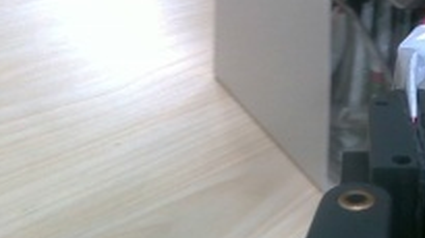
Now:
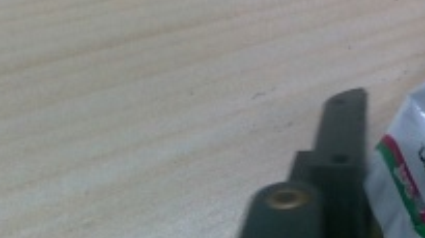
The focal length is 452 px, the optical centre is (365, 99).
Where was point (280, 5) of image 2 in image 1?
[43, 160]
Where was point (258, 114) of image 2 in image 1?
[25, 219]
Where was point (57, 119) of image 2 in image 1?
out of view
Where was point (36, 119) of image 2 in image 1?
out of view
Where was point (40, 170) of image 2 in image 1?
out of view
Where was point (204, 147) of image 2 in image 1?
out of view
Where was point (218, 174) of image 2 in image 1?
out of view
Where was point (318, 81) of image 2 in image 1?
[63, 196]
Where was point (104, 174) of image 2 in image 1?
out of view
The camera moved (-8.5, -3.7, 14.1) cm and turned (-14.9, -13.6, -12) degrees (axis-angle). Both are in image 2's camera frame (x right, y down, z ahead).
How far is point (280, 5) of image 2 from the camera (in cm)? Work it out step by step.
Match in image 1: (43, 160)
Lens distortion: small
Corrected for the turn = (43, 160) rotated by (14.9, 13.6, 12) degrees = (186, -9)
Disparity in x = 186 - 280 = -94 px
Pixels from centre = 186 - 365 = -179 px
Depth = (focal length · move right - pixels from centre · move ahead) / disparity = (452 · (-8.5) - (-179) · 14.1) / (-94) = (-3842 - (-2523.9)) / (-94) = -1318.1 / (-94) = 14.0 cm
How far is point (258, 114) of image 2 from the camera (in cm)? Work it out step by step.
Match in image 1: (25, 219)
Lens distortion: too large to triangulate
Depth by eye ≈ 11.4 cm
